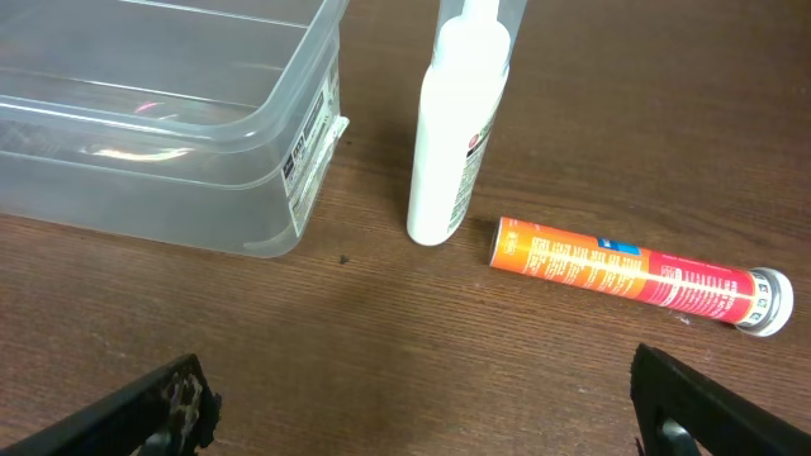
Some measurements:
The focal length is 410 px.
To move the white bottle @ <469, 70> onto the spot of the white cap @ <778, 316> by the shortest path, which way does it go in the image, right or left? right
Wedging a spacer between the white cap @ <778, 316> and the white bottle @ <469, 70>, should it be placed just left or right of the white bottle @ <469, 70> in the image? right
